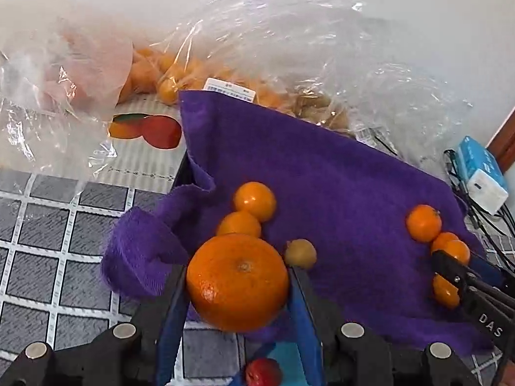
Someone sharing the camera's viewpoint is told to glance toward the towel at pixel (347, 197). With 12 o'clock straight ahead, should they glance nearer 3 o'clock or 9 o'clock? Format: JSON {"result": "3 o'clock"}
After turning this image 90 degrees to the right, is the towel at pixel (347, 197) in the top or bottom half? Format: JSON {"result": "bottom"}
